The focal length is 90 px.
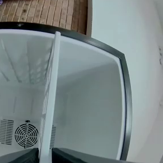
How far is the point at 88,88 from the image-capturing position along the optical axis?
206 mm

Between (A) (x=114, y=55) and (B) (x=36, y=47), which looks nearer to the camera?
(B) (x=36, y=47)

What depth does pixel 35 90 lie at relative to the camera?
264mm

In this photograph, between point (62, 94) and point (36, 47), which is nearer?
point (36, 47)

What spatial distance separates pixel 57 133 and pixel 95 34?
0.761 metres

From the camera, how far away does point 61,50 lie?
0.144 meters

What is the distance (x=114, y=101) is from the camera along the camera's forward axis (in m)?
0.150

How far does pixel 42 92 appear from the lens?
274 millimetres

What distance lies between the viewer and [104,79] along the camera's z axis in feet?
0.584

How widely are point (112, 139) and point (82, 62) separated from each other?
14.4 cm

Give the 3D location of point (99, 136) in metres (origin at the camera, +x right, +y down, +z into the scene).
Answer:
(0.039, 0.097, 0.144)

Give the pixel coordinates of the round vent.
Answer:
(26, 134)

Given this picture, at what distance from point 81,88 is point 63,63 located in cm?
8.5

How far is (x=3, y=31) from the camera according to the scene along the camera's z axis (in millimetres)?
89

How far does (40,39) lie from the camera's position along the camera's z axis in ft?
0.386

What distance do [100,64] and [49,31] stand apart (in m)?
0.108

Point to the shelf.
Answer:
(51, 93)

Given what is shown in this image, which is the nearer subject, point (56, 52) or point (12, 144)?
point (56, 52)

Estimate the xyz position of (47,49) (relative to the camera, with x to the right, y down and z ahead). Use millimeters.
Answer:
(-51, -55, 137)
